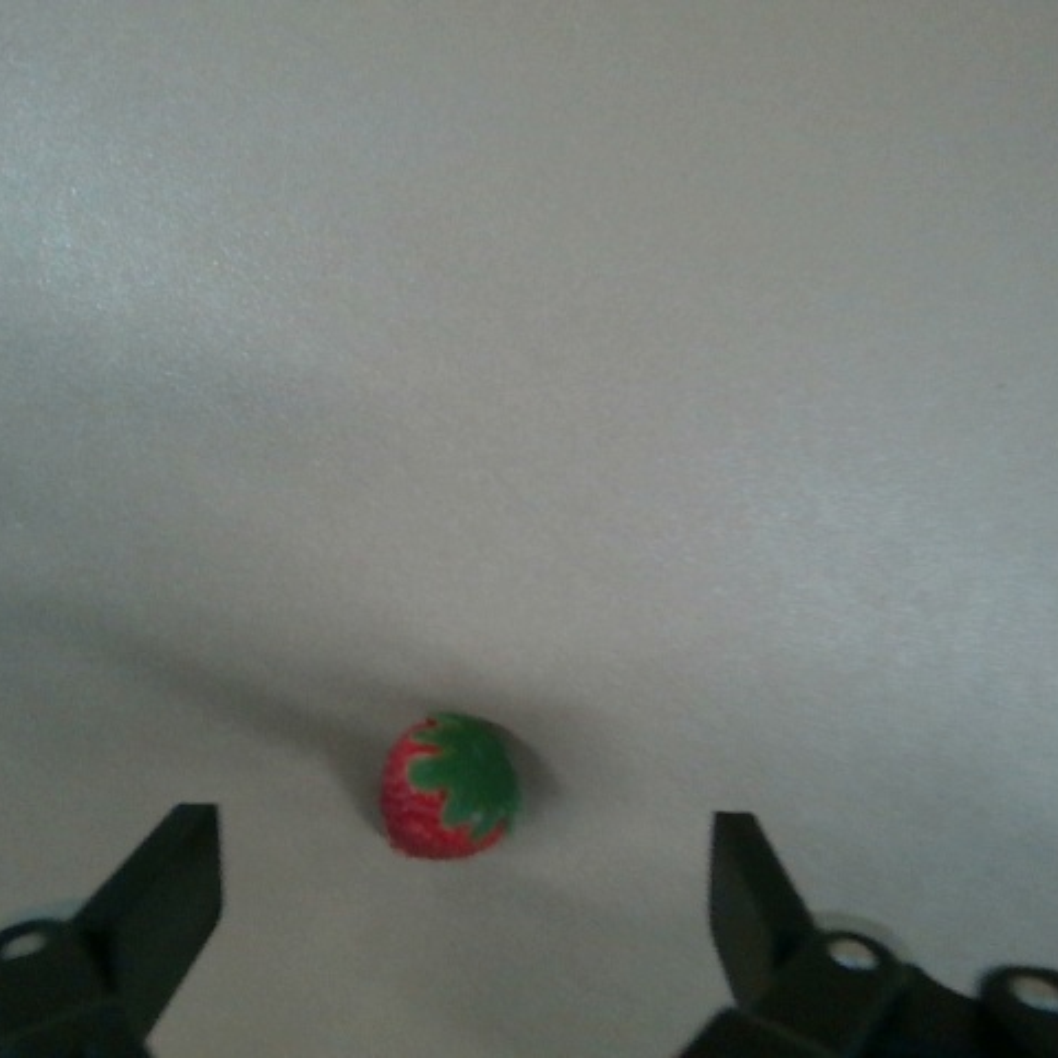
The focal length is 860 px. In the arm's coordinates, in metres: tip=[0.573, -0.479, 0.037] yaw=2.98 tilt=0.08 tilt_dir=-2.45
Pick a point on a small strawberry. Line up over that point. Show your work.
Small strawberry: pixel (450, 785)
Spot straight below the gripper: (467, 835)
Gap right in the image: about -0.004 m
Gap up in the image: about 0.011 m
Image right, in the arm's axes = (cos(yaw), sin(yaw)) = (cos(2.98), sin(2.98)) = (-0.987, 0.161)
Image up, in the arm's axes = (-sin(yaw), cos(yaw)) = (-0.161, -0.987)
Move = gap right * image right + gap up * image up = -0.004 * (-0.987, 0.161) + 0.011 * (-0.161, -0.987) = (0.002, -0.012) m
Goal = tip + move = (0.573, -0.479) + (0.002, -0.012) = (0.575, -0.491) m
Length of the move = sqrt(0.002^2 + (-0.012)^2) = 0.012 m
Lined up to begin with (within 0.02 m)? 0.012 < 0.02, so yes
